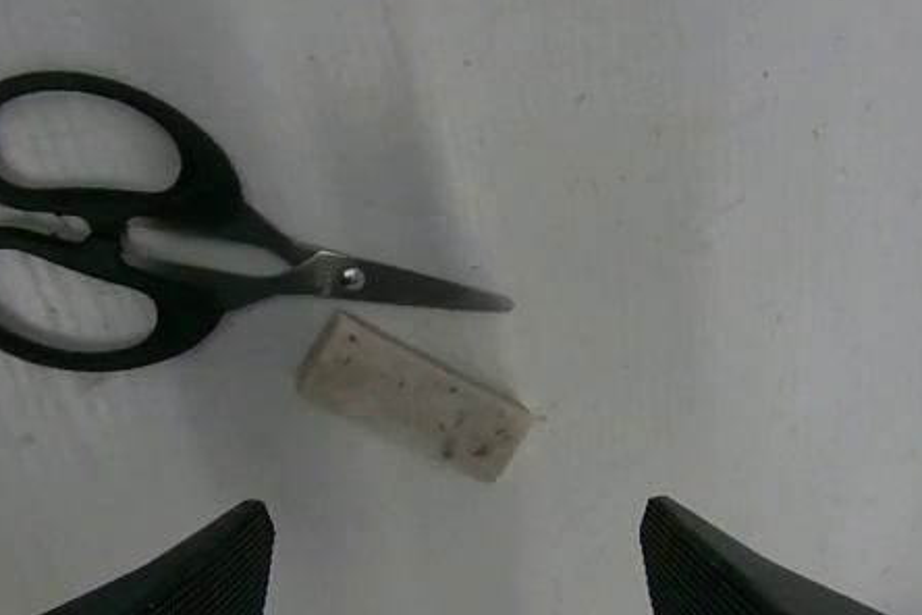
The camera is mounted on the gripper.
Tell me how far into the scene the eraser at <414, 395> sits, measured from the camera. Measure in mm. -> 187 millimetres.
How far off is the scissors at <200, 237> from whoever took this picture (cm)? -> 16.7 centimetres.
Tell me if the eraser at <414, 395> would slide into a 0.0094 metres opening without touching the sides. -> No.
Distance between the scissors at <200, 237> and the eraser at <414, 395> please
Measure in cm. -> 5.7 centimetres.
